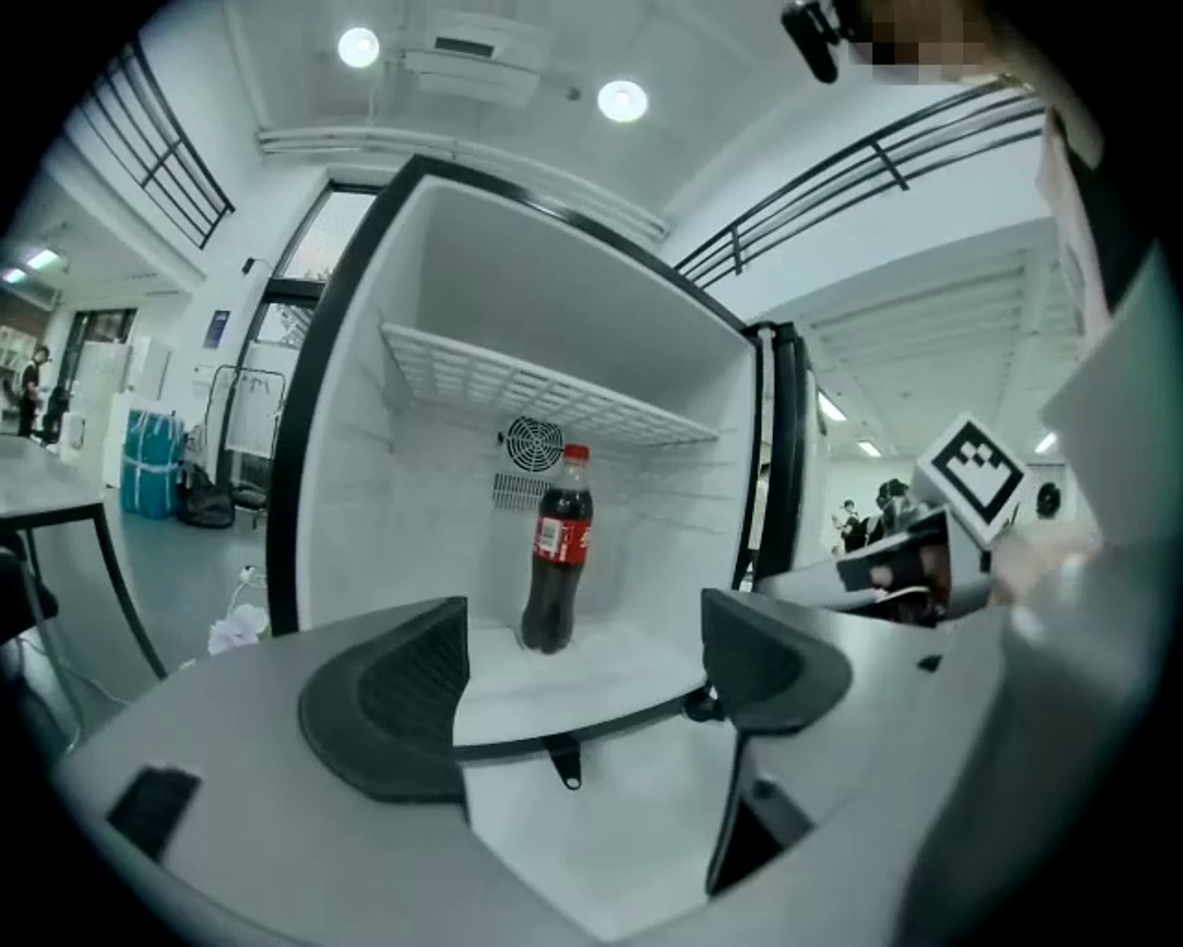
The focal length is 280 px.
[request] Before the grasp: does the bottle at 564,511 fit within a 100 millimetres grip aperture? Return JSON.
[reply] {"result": true}
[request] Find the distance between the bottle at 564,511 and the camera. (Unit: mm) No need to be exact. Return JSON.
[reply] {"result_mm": 302}
